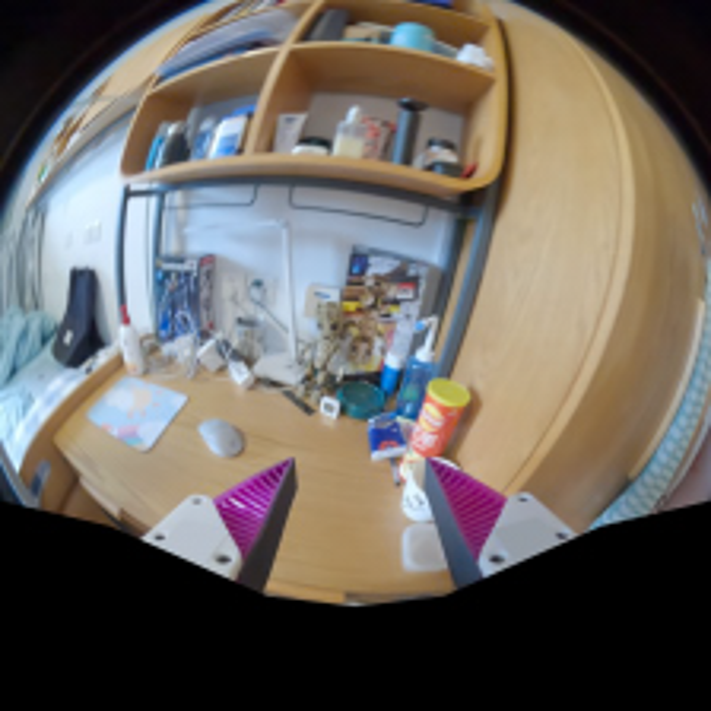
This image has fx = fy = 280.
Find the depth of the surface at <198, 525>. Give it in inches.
It's about 2.9 in away.
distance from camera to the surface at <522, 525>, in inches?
2.9 in.
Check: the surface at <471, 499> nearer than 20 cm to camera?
yes
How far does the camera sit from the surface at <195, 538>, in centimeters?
Approximately 6.6 cm.
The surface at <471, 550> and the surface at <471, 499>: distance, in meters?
I get 0.035 m.
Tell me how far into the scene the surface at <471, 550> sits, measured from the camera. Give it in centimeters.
Close to 6.9 cm.
